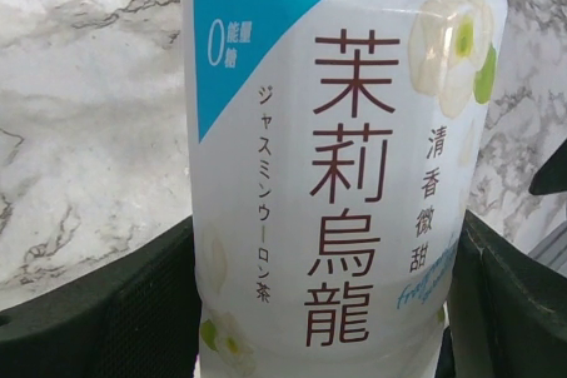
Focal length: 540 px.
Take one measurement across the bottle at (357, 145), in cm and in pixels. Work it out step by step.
Actual size ≈ 5.2 cm
Edge pixels: (189, 145), (477, 145)
Size in pixels = 477 - 189 = 288 px
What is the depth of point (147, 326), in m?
0.094
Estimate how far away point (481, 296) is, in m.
0.101
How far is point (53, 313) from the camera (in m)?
0.077
